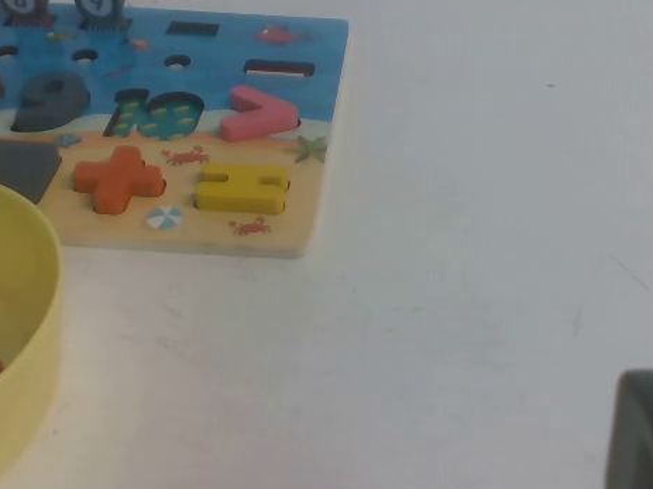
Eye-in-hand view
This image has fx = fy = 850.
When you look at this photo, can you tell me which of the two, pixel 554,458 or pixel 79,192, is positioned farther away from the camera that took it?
pixel 79,192
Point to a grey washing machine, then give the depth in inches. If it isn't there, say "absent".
absent
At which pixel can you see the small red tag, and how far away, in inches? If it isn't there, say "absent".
absent
